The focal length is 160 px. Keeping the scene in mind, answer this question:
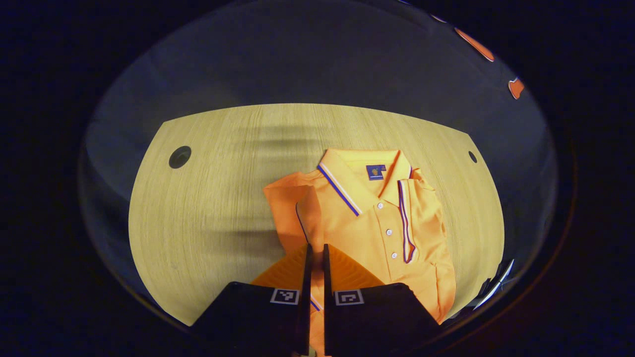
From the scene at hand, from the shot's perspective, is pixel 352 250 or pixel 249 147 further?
pixel 249 147

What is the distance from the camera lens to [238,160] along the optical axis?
9.71 inches

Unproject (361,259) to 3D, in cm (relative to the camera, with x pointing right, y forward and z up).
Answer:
(6.3, 19.2, -12.2)

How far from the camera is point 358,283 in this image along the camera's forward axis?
0.254ft

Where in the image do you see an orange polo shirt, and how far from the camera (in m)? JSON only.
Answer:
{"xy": [377, 233], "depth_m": 0.214}

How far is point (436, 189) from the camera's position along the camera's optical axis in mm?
276

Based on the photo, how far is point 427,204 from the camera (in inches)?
8.70

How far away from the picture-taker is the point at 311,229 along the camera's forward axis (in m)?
0.149

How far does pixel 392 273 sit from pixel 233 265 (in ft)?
0.776

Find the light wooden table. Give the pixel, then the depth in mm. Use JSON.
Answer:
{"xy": [208, 208], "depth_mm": 203}

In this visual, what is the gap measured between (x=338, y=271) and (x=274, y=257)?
0.417ft

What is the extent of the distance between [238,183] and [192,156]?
0.440ft

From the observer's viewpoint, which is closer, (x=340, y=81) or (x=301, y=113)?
(x=340, y=81)

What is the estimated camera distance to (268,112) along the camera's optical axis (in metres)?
0.307

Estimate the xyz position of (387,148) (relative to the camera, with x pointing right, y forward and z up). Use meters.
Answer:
(0.148, 0.304, 0.079)

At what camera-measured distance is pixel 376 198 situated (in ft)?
0.778

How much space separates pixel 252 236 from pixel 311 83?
327 mm

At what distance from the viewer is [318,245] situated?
136 millimetres

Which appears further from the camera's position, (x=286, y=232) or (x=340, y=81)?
(x=340, y=81)
